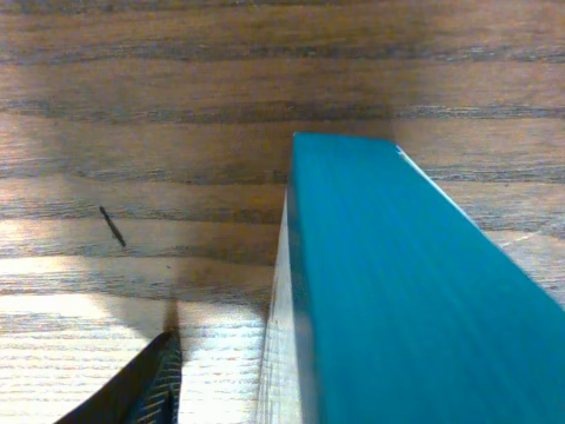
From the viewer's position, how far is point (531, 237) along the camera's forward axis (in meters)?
0.084

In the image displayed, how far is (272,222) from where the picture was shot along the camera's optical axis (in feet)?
0.277

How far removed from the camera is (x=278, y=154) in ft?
0.256

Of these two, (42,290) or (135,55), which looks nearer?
(135,55)

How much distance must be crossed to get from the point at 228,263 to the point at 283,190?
0.073ft

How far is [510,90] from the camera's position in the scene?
0.233ft

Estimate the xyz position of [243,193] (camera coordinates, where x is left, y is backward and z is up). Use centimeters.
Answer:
(0.8, -8.2, 0.4)

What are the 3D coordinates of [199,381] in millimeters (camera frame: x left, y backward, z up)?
(23, -106, -47)

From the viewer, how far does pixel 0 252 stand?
0.091m

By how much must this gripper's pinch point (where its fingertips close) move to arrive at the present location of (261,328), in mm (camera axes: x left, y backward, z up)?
(6, -3, 4)

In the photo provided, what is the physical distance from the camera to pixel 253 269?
0.090 meters

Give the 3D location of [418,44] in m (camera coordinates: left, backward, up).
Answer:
(-0.025, -0.068, 0.030)

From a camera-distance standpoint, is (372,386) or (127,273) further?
(127,273)

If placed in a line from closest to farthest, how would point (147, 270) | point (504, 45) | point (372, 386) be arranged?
point (372, 386) < point (504, 45) < point (147, 270)

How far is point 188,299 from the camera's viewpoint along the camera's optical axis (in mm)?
94

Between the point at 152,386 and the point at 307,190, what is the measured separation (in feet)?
0.156

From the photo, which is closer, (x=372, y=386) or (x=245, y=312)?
(x=372, y=386)

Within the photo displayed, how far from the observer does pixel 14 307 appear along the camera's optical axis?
9.8 centimetres

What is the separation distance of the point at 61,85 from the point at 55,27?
10 mm

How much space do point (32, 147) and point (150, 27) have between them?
0.118ft

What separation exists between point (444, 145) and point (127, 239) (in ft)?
0.235

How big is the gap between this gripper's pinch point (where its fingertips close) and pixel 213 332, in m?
0.019

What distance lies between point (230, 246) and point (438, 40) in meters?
0.059

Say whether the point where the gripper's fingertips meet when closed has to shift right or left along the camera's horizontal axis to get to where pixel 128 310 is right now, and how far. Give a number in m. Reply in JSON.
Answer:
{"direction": "left", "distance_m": 0.040}

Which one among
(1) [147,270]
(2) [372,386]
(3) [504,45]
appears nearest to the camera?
(2) [372,386]

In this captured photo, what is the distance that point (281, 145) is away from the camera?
0.253 feet
